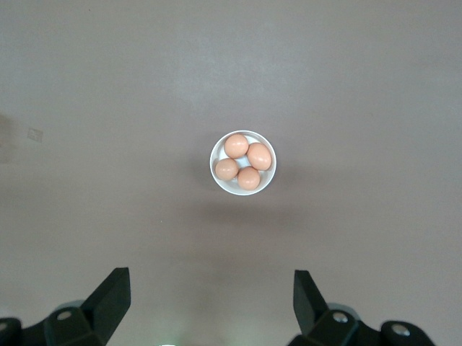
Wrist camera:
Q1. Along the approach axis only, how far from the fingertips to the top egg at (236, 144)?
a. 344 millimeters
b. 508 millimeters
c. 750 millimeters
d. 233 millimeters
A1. a.

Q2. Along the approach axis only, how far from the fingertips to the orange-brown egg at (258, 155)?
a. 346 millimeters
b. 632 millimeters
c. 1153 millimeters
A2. a.

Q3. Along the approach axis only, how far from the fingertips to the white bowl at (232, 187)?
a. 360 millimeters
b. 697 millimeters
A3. a.

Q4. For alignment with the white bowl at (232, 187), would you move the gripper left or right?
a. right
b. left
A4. a.

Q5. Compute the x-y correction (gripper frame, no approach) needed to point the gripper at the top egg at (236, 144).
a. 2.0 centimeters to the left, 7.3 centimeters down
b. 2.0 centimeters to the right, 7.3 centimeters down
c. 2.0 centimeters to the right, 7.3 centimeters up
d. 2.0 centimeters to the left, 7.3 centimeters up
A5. c.

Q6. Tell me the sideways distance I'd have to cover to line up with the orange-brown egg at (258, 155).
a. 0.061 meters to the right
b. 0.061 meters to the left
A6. a.

